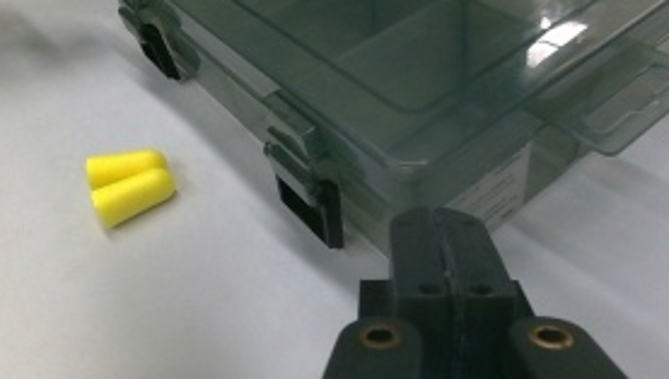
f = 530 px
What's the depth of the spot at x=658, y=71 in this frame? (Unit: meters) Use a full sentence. The spot at x=658, y=71 sits 0.124 m from the camera.
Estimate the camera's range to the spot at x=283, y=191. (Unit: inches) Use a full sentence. The camera is separated from the spot at x=283, y=191 by 6.1 in.
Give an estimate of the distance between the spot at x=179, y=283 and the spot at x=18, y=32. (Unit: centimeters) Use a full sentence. Measured in 3D, the distance from the spot at x=179, y=283 to the spot at x=18, y=32 is 20.8 cm.
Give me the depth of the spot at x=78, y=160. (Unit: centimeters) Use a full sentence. The distance from the camera to the spot at x=78, y=160 is 20.3 cm.
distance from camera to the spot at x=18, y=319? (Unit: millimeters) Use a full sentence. Along the camera's viewing axis, the spot at x=18, y=319 is 156 mm out.
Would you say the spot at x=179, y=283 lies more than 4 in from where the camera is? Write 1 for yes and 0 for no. 1
